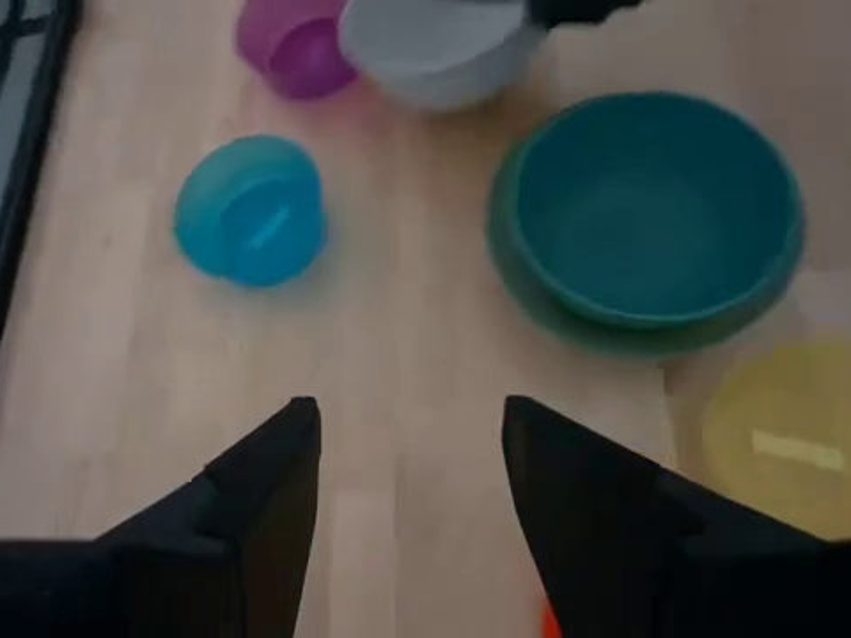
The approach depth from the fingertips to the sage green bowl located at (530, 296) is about 22 centimetres.
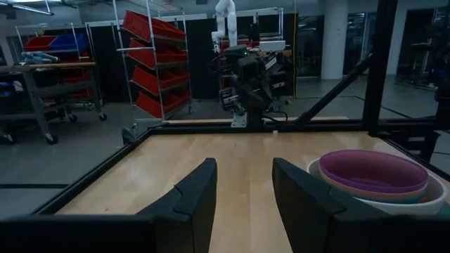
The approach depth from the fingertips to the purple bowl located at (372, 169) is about 19 centimetres.
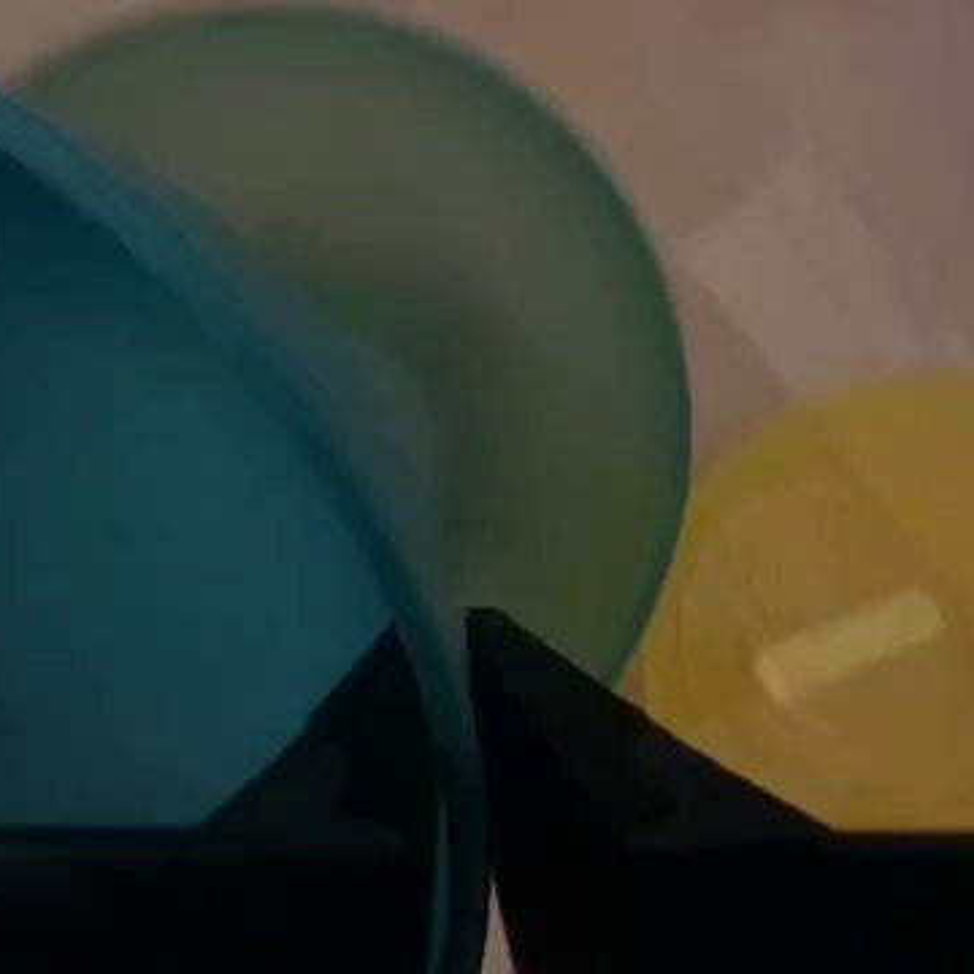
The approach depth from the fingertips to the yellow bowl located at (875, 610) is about 10 centimetres.
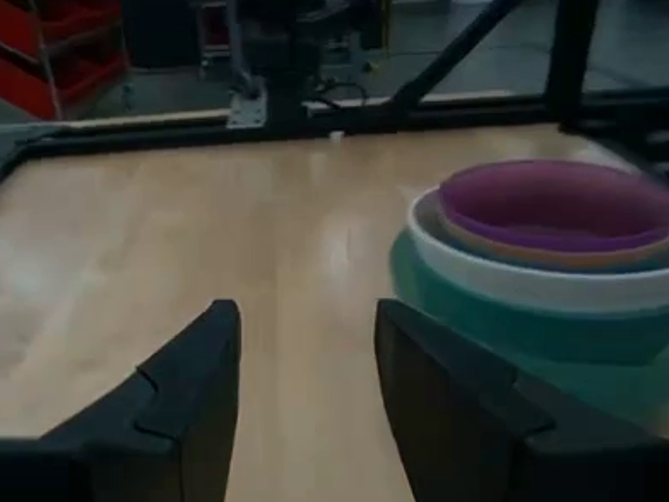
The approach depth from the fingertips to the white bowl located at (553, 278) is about 12 centimetres.
